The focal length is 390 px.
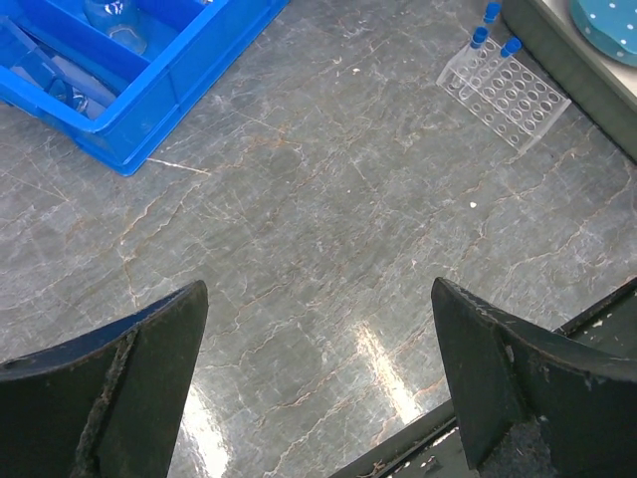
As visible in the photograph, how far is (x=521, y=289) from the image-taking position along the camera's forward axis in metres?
0.396

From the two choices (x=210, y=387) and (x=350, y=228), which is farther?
(x=350, y=228)

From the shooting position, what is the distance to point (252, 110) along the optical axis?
0.413 metres

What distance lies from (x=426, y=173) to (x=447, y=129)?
0.066 metres

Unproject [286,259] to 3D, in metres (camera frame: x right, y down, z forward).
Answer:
(-0.036, 0.018, 0.368)

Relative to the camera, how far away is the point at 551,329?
388 mm

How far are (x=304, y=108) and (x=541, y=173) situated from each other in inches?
11.10

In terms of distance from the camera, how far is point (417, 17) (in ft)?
1.620

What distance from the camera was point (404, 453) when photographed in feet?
1.087

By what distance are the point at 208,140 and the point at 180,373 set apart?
31.6 cm

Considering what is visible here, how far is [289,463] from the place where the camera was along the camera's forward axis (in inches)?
12.39

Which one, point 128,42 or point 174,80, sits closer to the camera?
point 174,80

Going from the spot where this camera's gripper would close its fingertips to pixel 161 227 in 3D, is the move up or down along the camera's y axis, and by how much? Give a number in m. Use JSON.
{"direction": "up", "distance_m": 0.030}

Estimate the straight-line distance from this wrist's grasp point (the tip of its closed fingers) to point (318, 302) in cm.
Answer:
21.4

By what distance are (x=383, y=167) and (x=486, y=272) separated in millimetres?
151

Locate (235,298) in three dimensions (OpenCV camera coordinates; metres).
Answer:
(-0.079, 0.052, 0.349)

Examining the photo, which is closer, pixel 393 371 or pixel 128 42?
pixel 393 371

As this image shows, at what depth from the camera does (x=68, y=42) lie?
38.4 cm

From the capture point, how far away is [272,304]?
353 mm

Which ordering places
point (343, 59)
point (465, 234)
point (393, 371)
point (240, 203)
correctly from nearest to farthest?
1. point (393, 371)
2. point (240, 203)
3. point (465, 234)
4. point (343, 59)

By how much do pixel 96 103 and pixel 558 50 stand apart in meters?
0.511

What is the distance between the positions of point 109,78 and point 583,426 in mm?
459

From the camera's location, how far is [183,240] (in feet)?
1.175

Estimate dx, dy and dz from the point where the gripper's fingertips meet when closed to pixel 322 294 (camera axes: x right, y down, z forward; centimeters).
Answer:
(0.1, 3.1, 21.4)

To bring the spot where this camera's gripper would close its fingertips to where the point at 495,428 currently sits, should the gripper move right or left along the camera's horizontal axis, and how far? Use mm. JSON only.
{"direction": "right", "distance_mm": 44}

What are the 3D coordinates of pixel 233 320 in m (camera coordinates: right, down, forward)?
(-0.080, 0.070, 0.343)

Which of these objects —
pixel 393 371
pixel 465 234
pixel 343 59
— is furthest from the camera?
pixel 343 59
